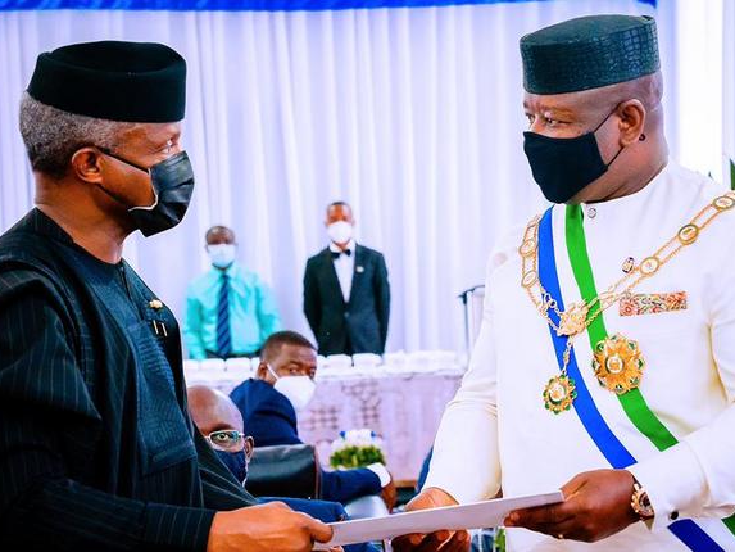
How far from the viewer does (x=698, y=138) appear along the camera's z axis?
982 centimetres

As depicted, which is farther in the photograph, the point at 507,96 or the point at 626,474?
the point at 507,96

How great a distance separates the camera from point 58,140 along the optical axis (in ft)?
6.68

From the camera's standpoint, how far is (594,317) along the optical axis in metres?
2.21

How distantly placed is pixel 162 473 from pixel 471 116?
32.5 ft

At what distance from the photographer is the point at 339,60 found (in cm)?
1162

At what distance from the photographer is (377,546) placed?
13.4 feet

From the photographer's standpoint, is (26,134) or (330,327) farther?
(330,327)

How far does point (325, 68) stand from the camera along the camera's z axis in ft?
38.0

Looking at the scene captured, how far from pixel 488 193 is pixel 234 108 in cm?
239

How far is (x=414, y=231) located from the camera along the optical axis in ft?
38.5

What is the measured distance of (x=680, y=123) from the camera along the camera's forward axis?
34.8 ft

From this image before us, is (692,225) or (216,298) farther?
(216,298)

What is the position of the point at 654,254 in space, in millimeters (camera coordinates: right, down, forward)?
(479, -35, 2192)

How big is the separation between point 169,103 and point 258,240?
9.62m

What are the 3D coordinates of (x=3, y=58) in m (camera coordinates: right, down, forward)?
(-3.09, -1.84, 11.12)

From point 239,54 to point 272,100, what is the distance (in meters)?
0.50

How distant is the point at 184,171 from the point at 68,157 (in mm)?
201

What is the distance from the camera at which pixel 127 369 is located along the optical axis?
194 cm

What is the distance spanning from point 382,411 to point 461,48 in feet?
15.4

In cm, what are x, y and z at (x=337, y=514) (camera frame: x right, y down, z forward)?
(-8, 66, 365)
